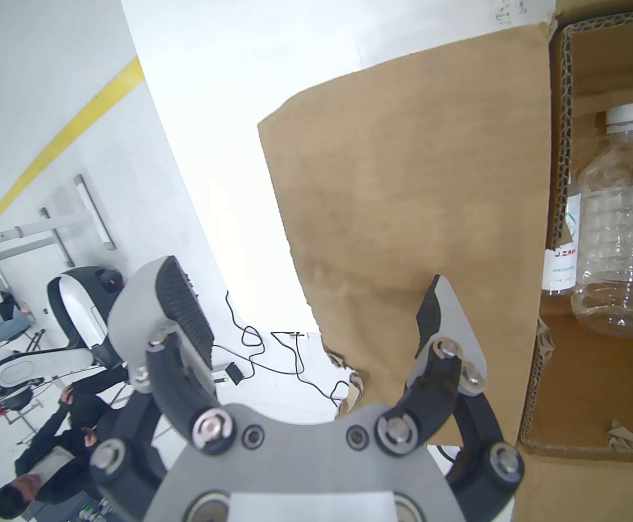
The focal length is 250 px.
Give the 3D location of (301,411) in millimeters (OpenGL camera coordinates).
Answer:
(-100, -1022, -1624)

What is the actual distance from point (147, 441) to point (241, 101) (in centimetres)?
34.1

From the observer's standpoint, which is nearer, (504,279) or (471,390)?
(471,390)

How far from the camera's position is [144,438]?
0.07 metres

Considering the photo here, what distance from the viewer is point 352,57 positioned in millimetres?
236

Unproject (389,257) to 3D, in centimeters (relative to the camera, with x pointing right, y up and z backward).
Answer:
(4.1, 0.2, -13.9)

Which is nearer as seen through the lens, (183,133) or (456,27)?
(456,27)

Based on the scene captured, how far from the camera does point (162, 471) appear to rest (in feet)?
0.20

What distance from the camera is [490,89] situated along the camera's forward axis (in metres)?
0.10

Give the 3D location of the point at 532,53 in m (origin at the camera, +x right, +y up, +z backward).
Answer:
(0.086, 0.083, -0.090)

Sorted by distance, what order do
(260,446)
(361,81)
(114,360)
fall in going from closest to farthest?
(260,446) → (361,81) → (114,360)

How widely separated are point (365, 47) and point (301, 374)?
1.56 m

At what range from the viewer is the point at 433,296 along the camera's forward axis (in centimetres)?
10.8

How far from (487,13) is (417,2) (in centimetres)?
5.8

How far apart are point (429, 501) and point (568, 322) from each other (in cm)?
28.2

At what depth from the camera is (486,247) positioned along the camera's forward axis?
0.397 feet

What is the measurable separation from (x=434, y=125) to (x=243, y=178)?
0.28 meters

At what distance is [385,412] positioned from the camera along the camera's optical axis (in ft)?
0.20

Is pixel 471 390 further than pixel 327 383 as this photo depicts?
No

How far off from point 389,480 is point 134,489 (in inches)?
2.43

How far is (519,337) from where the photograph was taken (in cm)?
13.6

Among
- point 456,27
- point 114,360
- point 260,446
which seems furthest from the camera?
point 114,360

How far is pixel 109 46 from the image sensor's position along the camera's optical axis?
101.6 cm
